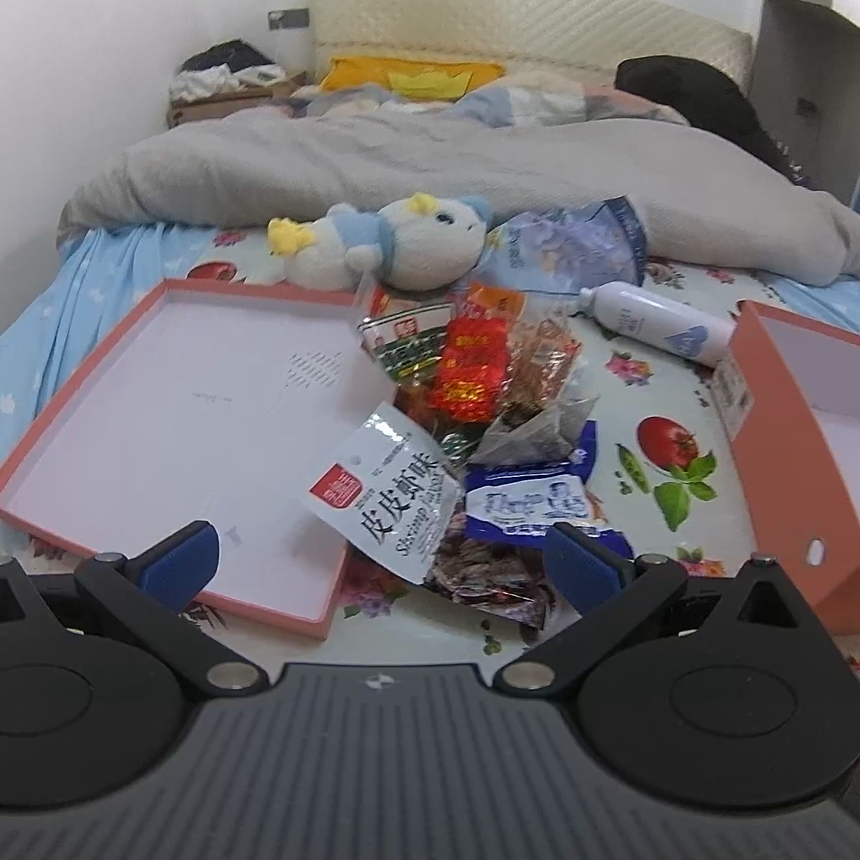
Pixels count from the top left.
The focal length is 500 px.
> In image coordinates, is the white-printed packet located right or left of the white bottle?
Left.
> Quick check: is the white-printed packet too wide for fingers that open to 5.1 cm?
Yes.
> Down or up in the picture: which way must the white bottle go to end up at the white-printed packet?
Down.
